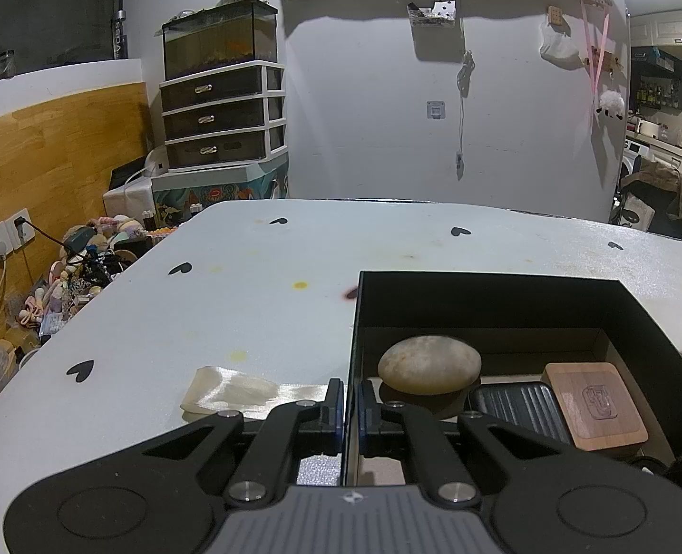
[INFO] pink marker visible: no
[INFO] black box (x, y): column 491, row 282
